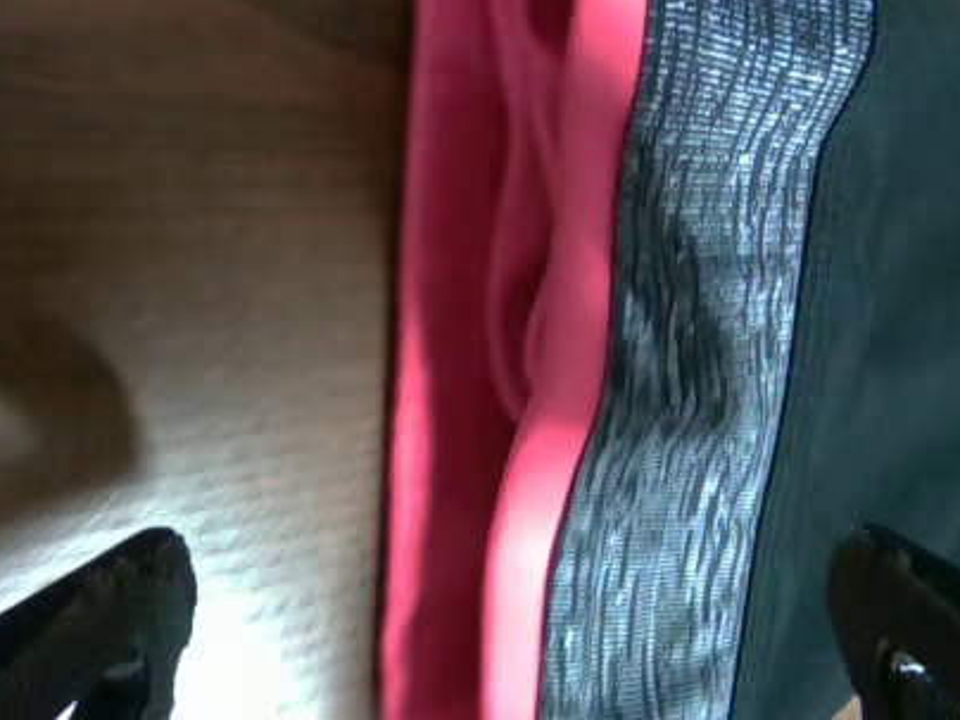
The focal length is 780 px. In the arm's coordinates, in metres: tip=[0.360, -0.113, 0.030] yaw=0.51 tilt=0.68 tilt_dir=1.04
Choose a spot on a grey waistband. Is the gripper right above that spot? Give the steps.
Grey waistband: at (759, 20)
Going straight down, the gripper lands at: (365, 465)
Offset right in the image ≈ 0.037 m
Offset up in the image ≈ 0.068 m
Image right, in the arm's axes = (cos(yaw), sin(yaw)) = (cos(0.51), sin(0.51)) = (0.873, 0.488)
Image up, in the arm's axes = (-sin(yaw), cos(yaw)) = (-0.488, 0.873)
Move = offset right × image right + offset up × image up = 0.037 × (0.873, 0.488) + 0.068 × (-0.488, 0.873) = (-0.001, 0.077) m
Goal = tip + move = (0.360, -0.113) + (-0.001, 0.077) = (0.359, -0.036) m
Length of the move = √((-0.001)² + 0.077²) = 0.077 m
Lined up (within 0.02 m)? 0.077 ≥ 0.02, so no
